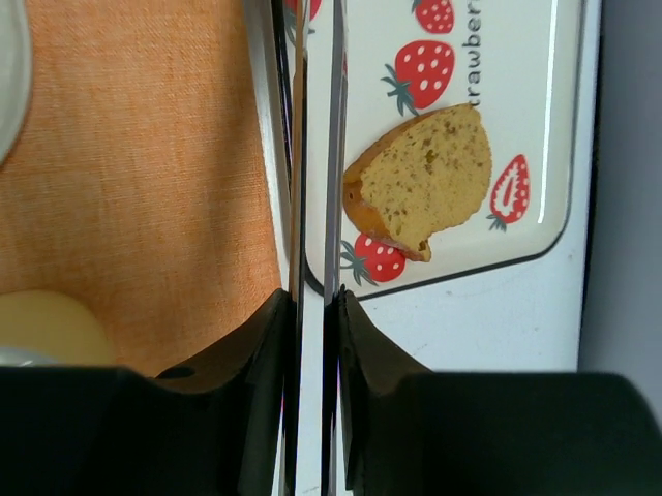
Operator: How far does the spot at pixel (x=178, y=27) lie from the point of view of this shot in millimeters? Just the number.
Robot: 217
Operator: Quick one: the spot at pixel (x=603, y=361) nearer the lens than the spot at pixel (x=161, y=135)? True or false?
Robot: False
Operator: Estimate the distance that separates the spot at pixel (x=603, y=361) and the spot at pixel (x=145, y=113). Answer in millimeters. Just the number.
Robot: 496
Operator: Can you tell how far the spot at pixel (x=145, y=113) is from the camera in millimeters? Just the number.
Robot: 221
